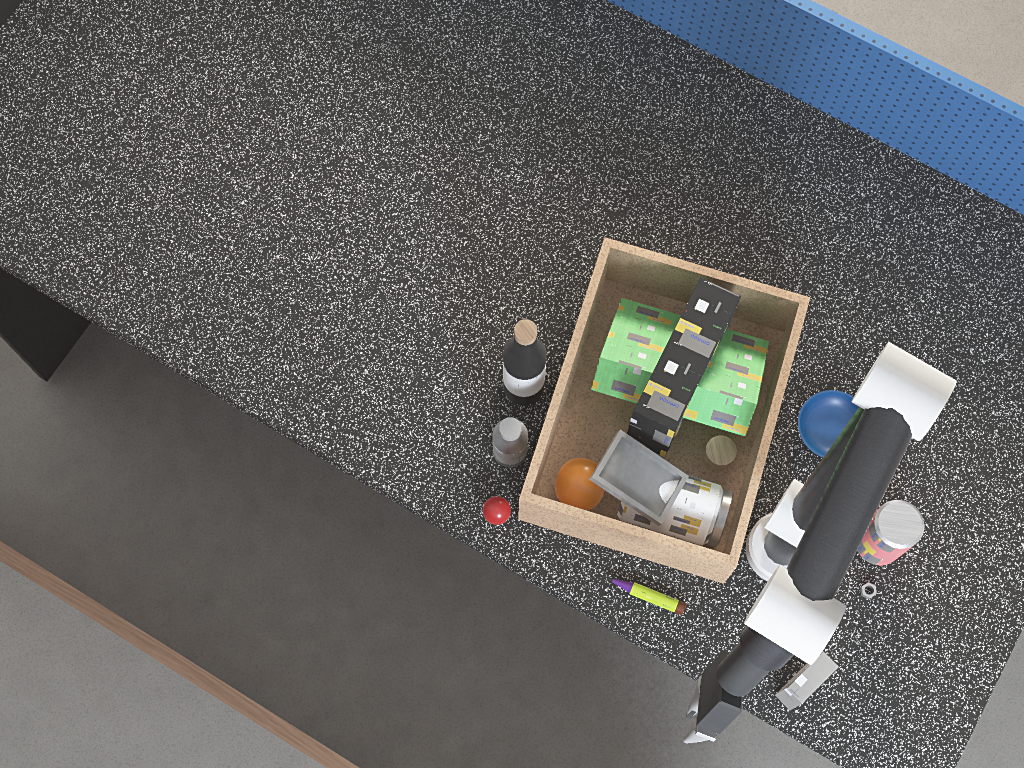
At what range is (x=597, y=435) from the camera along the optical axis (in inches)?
82.02

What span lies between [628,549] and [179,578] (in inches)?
49.72

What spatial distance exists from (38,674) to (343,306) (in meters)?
1.220

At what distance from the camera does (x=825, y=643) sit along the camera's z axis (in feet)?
4.913

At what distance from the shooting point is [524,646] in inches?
114.11

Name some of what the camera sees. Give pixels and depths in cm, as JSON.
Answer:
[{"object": "bottle", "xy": [524, 364], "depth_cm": 195.2}, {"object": "box", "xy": [806, 681], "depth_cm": 189.0}]

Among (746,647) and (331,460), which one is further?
(331,460)

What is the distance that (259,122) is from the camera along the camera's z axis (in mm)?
2243

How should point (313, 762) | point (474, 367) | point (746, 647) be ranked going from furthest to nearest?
point (313, 762) > point (474, 367) > point (746, 647)

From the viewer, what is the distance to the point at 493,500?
2.019 metres

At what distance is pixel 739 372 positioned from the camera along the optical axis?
200.6 centimetres

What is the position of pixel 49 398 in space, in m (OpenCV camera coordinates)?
(-0.976, 0.031, 3.059)

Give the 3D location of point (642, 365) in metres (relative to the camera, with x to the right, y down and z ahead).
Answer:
(0.178, -0.025, 1.978)

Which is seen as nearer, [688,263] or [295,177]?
[688,263]

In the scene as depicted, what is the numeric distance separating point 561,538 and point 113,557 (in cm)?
127.6

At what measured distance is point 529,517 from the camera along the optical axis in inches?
79.30

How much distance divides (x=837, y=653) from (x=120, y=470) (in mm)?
1632

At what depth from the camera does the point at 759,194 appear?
2.208 metres
